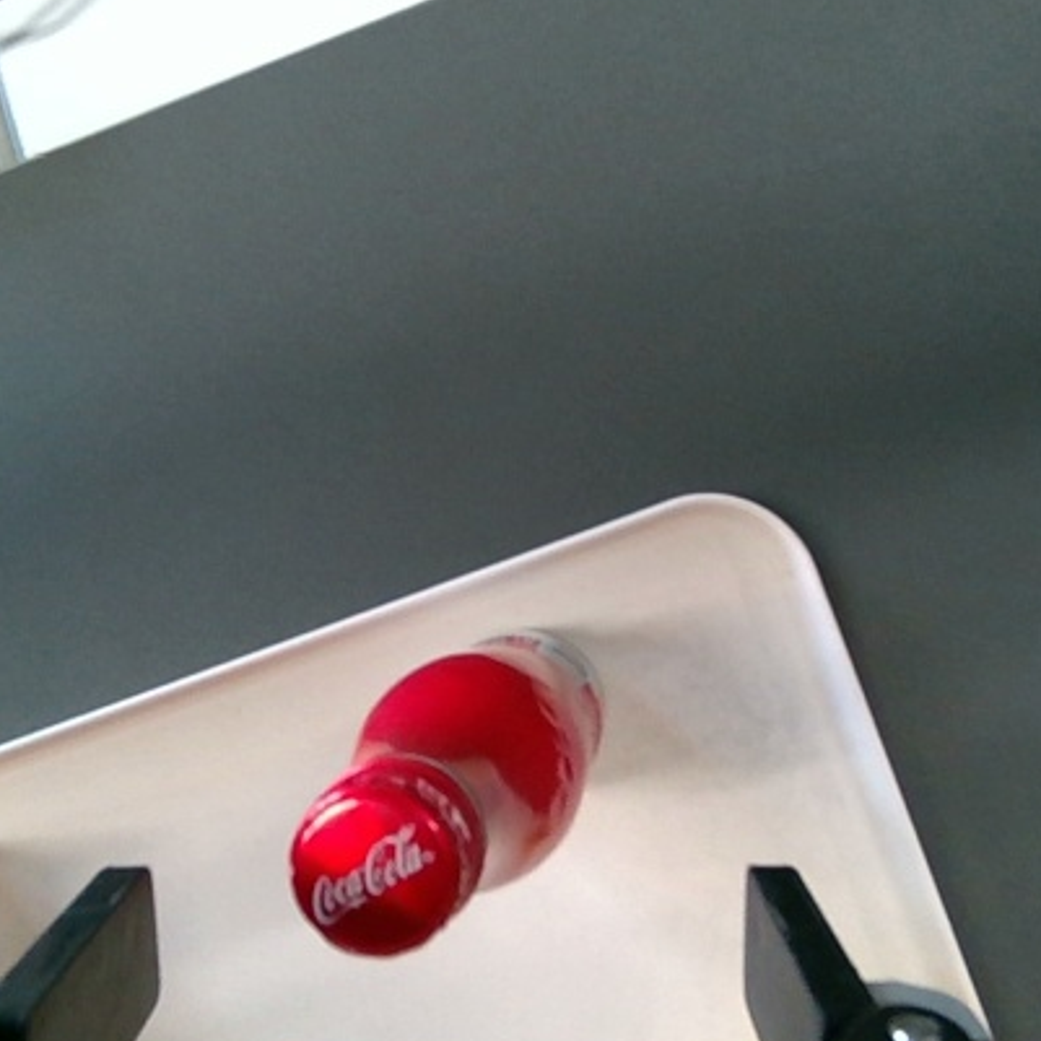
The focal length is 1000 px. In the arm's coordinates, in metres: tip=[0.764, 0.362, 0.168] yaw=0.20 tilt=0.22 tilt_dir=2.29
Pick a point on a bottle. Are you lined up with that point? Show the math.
Bottle: at (453, 798)
Going straight down, the gripper lands at: (439, 884)
Error right in the image ≈ 0.002 m
Error up in the image ≈ 0.013 m
Image right, in the arm's axes = (cos(yaw), sin(yaw)) = (cos(0.20), sin(0.20)) = (0.980, 0.199)
Image up, in the arm's axes = (-sin(yaw), cos(yaw)) = (-0.199, 0.980)
Move = error right × image right + error up × image up = 0.002 × (0.980, 0.199) + 0.013 × (-0.199, 0.980) = (-0.001, 0.013) m
New position = tip + move = (0.764, 0.362) + (-0.001, 0.013) = (0.763, 0.375) m
Length of the move = √((-0.001)² + 0.013²) = 0.013 m
Lined up (within 0.02 m)? 0.013 < 0.02, so yes
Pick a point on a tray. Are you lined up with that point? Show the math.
Tray: at (777, 699)
Going straight down, the gripper lands at: (439, 884)
Error right in the image ≈ 0.077 m
Error up in the image ≈ 0.012 m
Image right, in the arm's axes = (cos(yaw), sin(yaw)) = (cos(0.20), sin(0.20)) = (0.980, 0.199)
Image up, in the arm's axes = (-sin(yaw), cos(yaw)) = (-0.199, 0.980)
Move = error right × image right + error up × image up = 0.077 × (0.980, 0.199) + 0.012 × (-0.199, 0.980) = (0.073, 0.027) m
New position = tip + move = (0.764, 0.362) + (0.073, 0.027) = (0.837, 0.389) m
Length of the move = √(0.073² + 0.027²) = 0.078 m
Lined up (within 0.02 m)? 0.078 ≥ 0.02, so no
